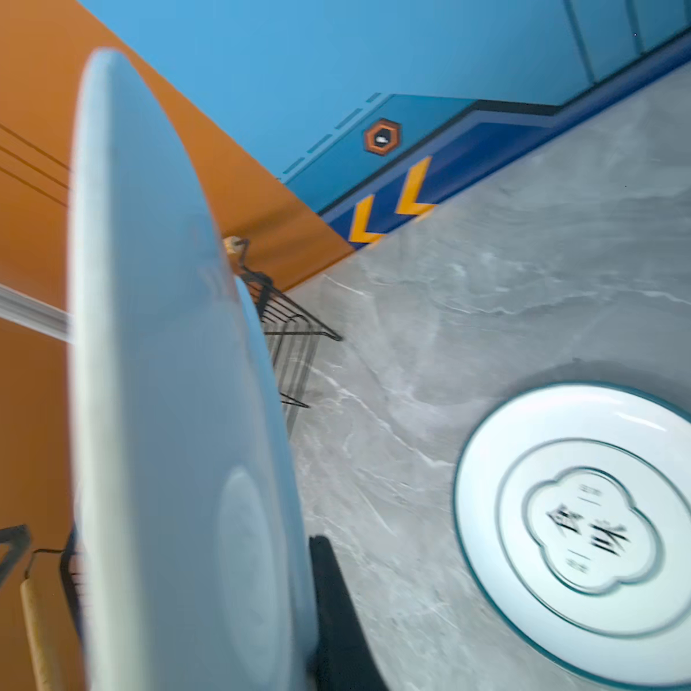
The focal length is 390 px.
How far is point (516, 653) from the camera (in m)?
0.284
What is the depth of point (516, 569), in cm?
30.1
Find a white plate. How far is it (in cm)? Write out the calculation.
Pixel: (618, 538)
Edges: (546, 653), (687, 420)
Apparent size = √((687 - 546)² + (653 - 420)²) = 272 px
Real size ≈ 17.2 cm
Depth = focal length × real size / apparent size = 390 × 17.2 / 272 = 24.7 cm
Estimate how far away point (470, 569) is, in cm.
30.7
